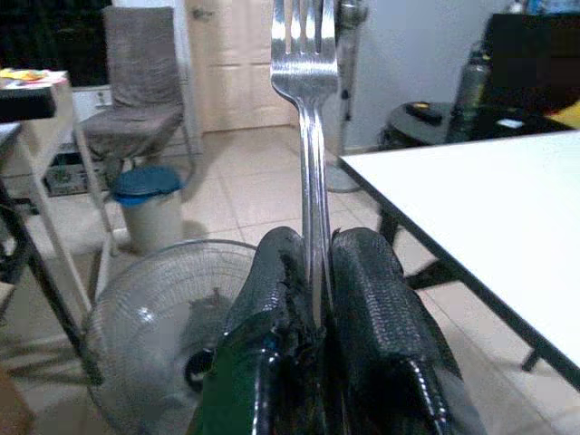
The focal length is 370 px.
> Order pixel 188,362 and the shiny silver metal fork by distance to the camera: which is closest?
shiny silver metal fork
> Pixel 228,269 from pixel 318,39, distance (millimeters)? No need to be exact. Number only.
575
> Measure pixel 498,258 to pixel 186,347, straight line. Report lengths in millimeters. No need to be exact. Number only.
529
